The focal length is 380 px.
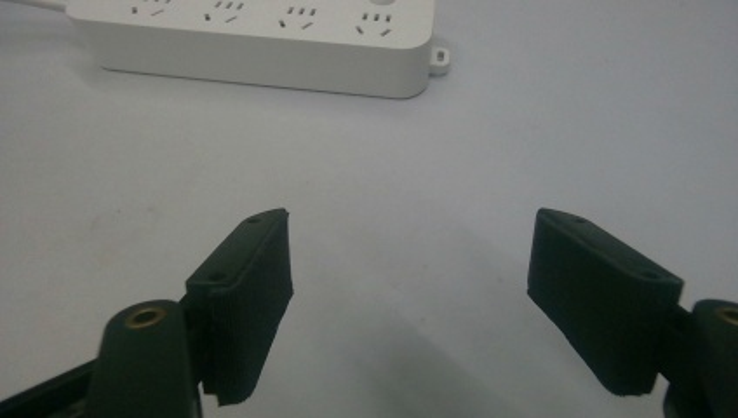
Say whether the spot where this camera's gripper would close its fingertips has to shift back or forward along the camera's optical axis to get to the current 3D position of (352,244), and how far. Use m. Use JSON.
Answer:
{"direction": "forward", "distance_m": 0.047}

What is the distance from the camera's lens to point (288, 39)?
0.635ft

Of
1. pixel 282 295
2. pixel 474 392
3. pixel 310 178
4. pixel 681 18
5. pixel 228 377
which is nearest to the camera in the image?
pixel 228 377

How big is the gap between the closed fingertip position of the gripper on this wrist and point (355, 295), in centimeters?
4.5

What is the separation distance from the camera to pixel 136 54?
21.3 centimetres

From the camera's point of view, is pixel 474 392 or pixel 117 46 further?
pixel 117 46

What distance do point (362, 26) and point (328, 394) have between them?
17.6cm

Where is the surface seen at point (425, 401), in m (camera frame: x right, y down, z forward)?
(0.019, 0.064, 0.125)

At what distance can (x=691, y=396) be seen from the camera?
6.1 cm

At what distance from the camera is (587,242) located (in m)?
0.079

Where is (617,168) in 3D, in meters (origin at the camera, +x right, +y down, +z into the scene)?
(0.124, -0.020, 0.188)

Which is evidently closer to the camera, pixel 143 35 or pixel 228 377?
pixel 228 377

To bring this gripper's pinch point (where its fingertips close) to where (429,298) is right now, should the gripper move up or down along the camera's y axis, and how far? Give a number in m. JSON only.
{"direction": "down", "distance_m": 0.028}

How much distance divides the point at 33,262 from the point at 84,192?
0.036 meters

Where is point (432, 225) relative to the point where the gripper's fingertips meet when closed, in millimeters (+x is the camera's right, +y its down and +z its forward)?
(19, 1, 53)

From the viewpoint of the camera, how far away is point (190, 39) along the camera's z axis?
201 millimetres

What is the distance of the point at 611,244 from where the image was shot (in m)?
0.078

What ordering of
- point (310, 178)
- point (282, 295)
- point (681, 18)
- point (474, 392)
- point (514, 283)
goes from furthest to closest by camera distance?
1. point (681, 18)
2. point (310, 178)
3. point (514, 283)
4. point (474, 392)
5. point (282, 295)

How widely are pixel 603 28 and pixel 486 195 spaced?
0.614 ft

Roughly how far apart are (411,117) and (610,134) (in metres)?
0.107

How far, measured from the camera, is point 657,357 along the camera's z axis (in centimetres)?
6.9

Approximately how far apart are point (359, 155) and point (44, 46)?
0.224 meters

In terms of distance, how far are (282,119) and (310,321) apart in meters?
0.113

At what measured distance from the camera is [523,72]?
23.3 centimetres

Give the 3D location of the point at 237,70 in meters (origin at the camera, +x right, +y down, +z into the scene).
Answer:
(-0.074, -0.078, 0.213)

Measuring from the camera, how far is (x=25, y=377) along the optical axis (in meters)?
0.127
